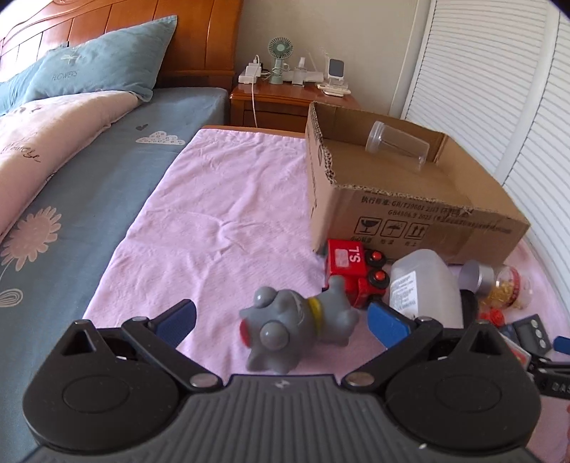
Input: Is it the case that point x=156, y=157 is closer to the camera than point x=250, y=26?
(a) No (b) Yes
Output: (b)
Input: Measured from the camera, is point x=428, y=278 farther than point x=265, y=199?
(a) Yes (b) No
Output: (b)
Input: Quick one: depth of point x=336, y=176?
(a) 12.4 inches (b) 20.9 inches
Output: (a)
Input: Between point x=250, y=26 and point x=265, y=199, what's the distance?
(a) 16.6 inches (b) 69.5 inches (c) 26.8 inches (d) 43.1 inches
Output: (d)
Input: Find the distance between point x=369, y=54 and the camera.
(a) 19.9 inches (b) 39.1 inches (c) 5.1 inches (d) 10.1 inches
Output: (b)
Input: Let me know whether point x=161, y=203 is farther from the camera than 20 inches.
(a) Yes (b) No
Output: (b)
